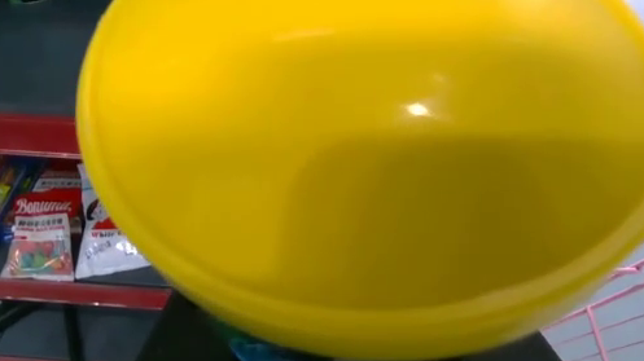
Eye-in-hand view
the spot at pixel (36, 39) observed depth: 42.8 centimeters.
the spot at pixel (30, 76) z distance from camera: 39.0 centimeters.
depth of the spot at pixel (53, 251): 70.0 centimeters.
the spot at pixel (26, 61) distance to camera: 40.6 centimeters.
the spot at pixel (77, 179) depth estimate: 78.4 centimeters.
